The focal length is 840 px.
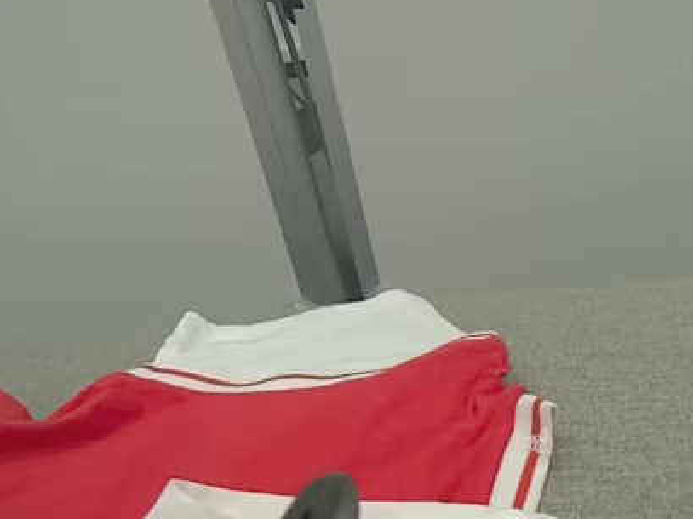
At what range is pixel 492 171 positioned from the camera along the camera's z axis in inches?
26.36

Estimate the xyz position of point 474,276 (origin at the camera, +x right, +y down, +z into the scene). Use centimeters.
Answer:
(10.6, 1.3, 71.0)

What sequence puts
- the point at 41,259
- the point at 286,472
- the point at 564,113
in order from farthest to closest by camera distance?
the point at 41,259, the point at 564,113, the point at 286,472

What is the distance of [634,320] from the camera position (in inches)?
13.98

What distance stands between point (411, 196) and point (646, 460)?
0.461m

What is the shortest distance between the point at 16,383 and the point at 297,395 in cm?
15.8

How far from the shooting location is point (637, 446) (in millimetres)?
258

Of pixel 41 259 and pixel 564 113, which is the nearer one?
pixel 564 113

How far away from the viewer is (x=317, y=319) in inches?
16.15

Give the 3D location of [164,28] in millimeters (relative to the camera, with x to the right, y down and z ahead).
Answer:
(-126, -163, 686)

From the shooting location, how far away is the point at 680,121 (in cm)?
61.3

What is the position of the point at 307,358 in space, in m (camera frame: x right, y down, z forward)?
(-0.017, 0.042, 0.362)

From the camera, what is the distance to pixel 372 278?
73.6 cm

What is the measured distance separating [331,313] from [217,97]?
1.071ft

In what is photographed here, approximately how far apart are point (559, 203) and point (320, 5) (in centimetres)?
22.4

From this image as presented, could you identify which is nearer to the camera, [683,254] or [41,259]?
[683,254]

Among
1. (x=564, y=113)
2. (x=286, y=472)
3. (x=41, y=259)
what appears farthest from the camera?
(x=41, y=259)

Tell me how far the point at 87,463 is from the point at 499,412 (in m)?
0.144

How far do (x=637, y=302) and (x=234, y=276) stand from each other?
0.443 meters

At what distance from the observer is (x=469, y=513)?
22.7 cm

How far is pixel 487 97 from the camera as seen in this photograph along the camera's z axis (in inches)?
25.58

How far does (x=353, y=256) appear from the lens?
738 mm

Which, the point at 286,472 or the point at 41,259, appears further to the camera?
the point at 41,259
